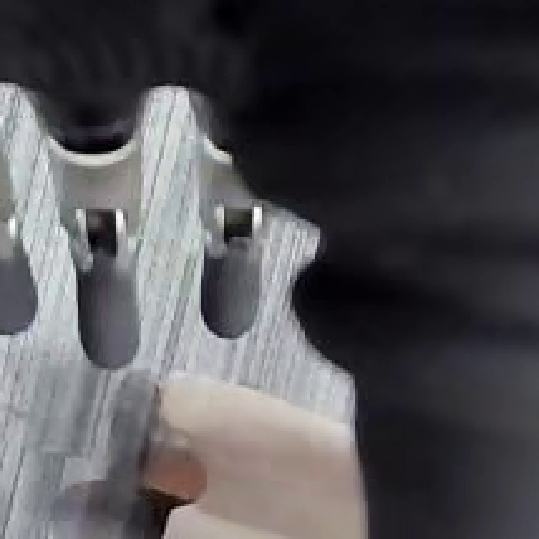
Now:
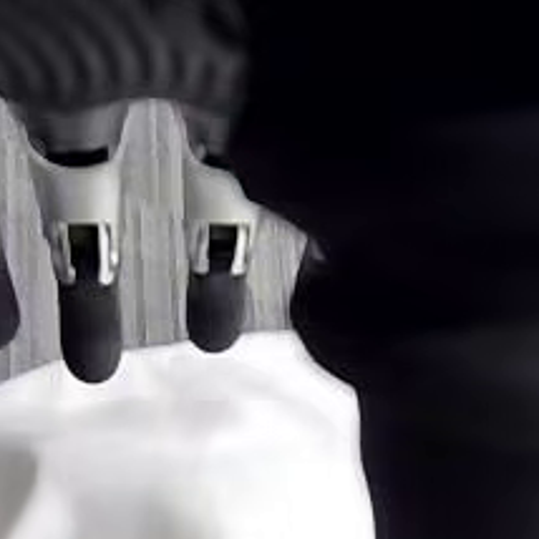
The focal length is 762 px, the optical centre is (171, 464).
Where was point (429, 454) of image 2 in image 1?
on the gripper
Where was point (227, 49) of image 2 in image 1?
on the gripper
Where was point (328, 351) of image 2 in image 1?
on the gripper
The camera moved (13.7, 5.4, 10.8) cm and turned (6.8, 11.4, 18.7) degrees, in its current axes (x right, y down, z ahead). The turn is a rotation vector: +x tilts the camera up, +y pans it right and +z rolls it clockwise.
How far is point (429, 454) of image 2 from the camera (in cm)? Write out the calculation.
In image 1: it moves with the camera, so can't triangulate
Depth by eye ≈ 5.8 cm
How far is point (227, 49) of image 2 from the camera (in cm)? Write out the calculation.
In image 1: it moves with the camera, so can't triangulate
Depth by eye ≈ 6.2 cm
